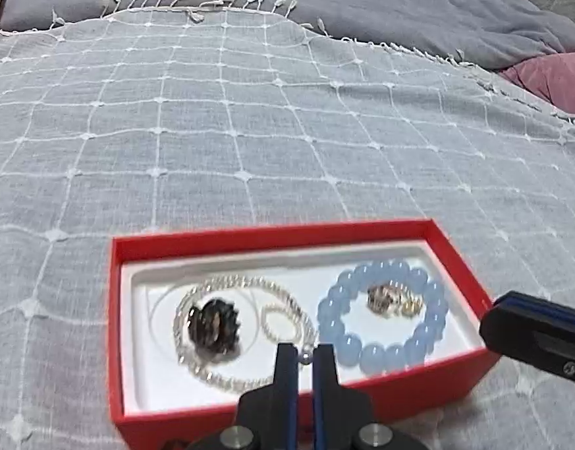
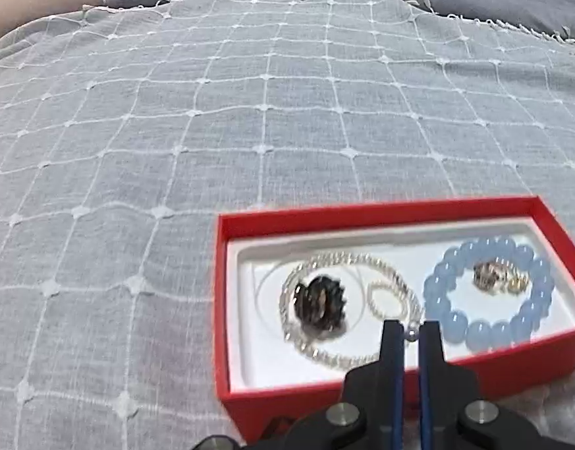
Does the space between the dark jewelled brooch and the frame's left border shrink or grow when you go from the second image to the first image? shrink
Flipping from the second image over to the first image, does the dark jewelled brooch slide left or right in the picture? left
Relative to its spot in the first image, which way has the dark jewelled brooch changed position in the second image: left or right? right
